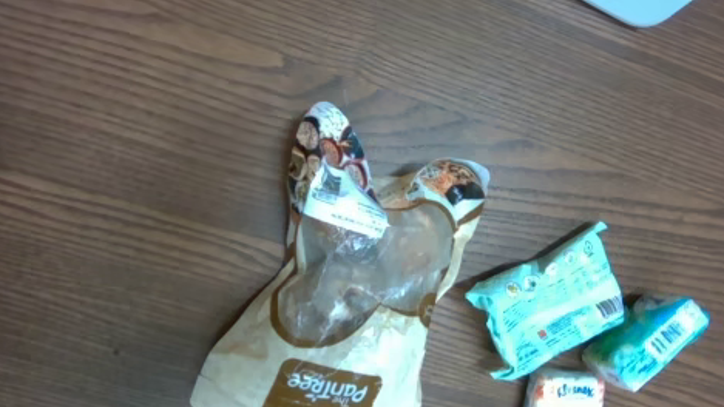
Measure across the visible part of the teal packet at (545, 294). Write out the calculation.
True span ≈ 6.9 cm
Edge pixels: (529, 262), (572, 346)
Span in pixels = √((572 − 529)² + (346 − 262)²) = 94 px
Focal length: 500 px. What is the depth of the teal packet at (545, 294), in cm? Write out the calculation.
Depth = focal length × true span / span in pixels = 500 × 6.9 / 94 = 36.7 cm
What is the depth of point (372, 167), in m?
0.349
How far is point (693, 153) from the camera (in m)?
0.392
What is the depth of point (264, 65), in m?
0.331
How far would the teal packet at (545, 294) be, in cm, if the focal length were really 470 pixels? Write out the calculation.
Depth = focal length × true span / span in pixels = 470 × 6.9 / 94 = 34.5 cm
